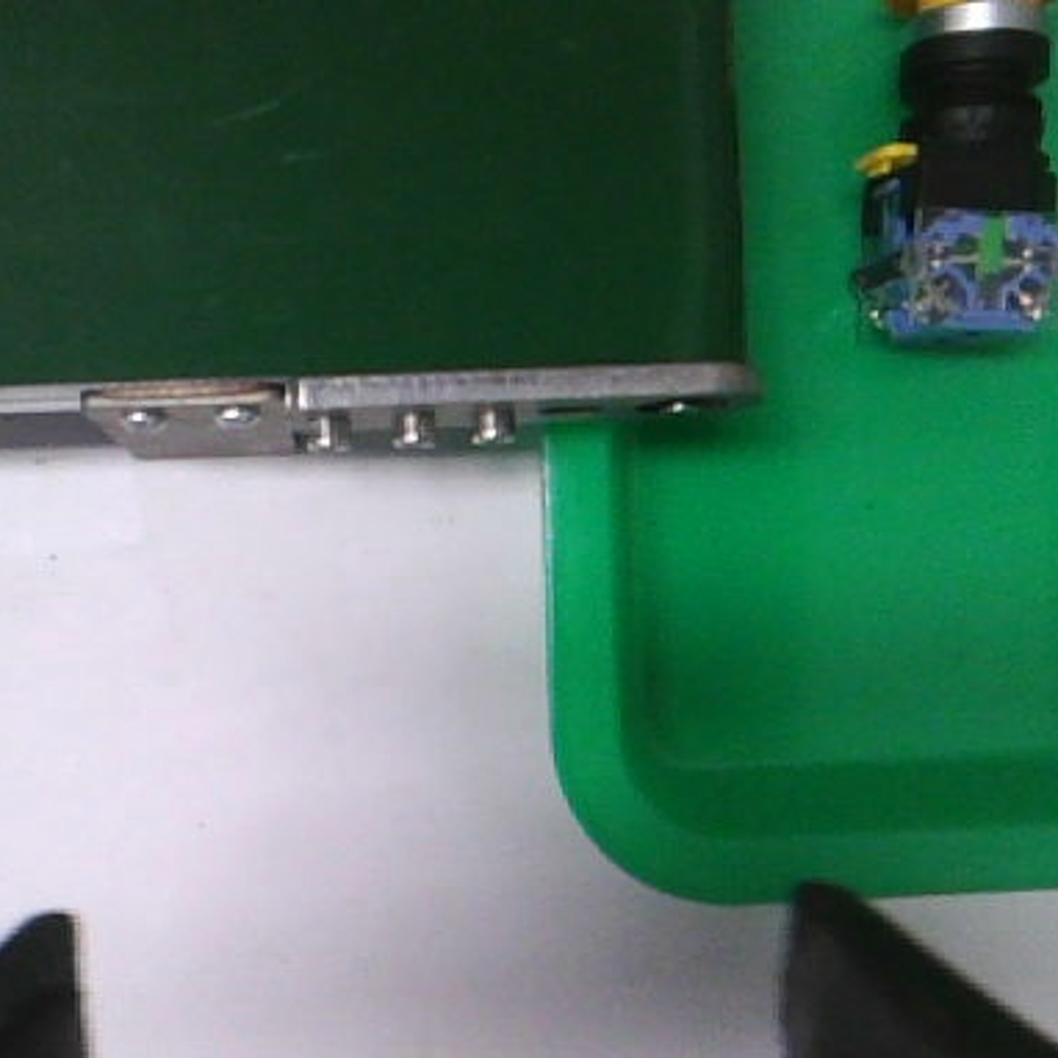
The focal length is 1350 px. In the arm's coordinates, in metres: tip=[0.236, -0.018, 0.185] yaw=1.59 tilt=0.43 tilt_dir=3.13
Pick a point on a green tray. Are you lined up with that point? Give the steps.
Green tray: at (929, 621)
Where the gripper would land: (435, 843)
Offset right in the picture ≈ 0.109 m
Offset up in the picture ≈ 0.044 m
Picture right, in the arm's axes = (cos(yaw), sin(yaw)) = (cos(1.59), sin(1.59)) = (-0.019, 1.000)
Picture up, in the arm's axes = (-sin(yaw), cos(yaw)) = (-1.000, -0.019)
Move = offset right × picture right + offset up × picture up = 0.109 × (-0.019, 1.000) + 0.044 × (-1.000, -0.019) = (-0.046, 0.108) m
New position = tip + move = (0.236, -0.018) + (-0.046, 0.108) = (0.190, 0.090) m
Length of the move = √((-0.046)² + 0.108²) = 0.117 m
Lined up (within 0.02 m)? 0.117 ≥ 0.02, so no
